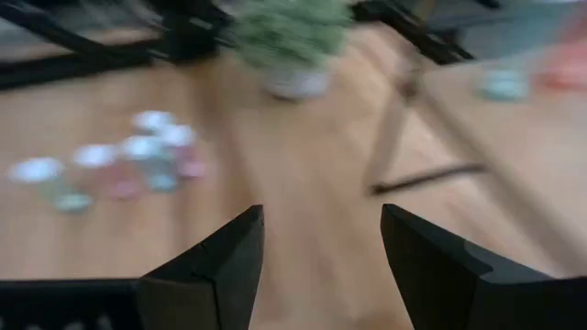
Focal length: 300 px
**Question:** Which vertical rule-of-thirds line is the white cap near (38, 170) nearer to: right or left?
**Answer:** left

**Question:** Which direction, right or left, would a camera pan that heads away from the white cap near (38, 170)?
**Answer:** right

